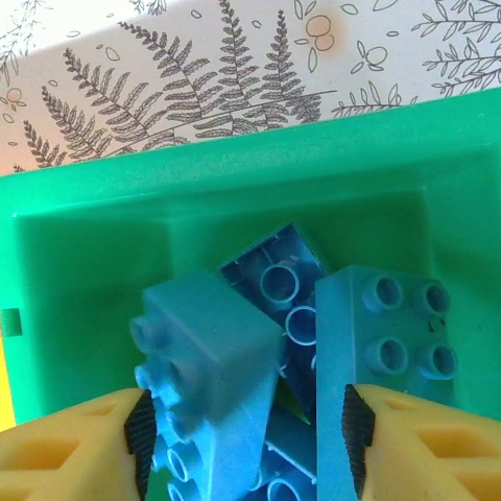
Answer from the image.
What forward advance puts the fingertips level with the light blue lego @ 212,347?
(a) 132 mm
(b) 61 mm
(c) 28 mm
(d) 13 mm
(d) 13 mm
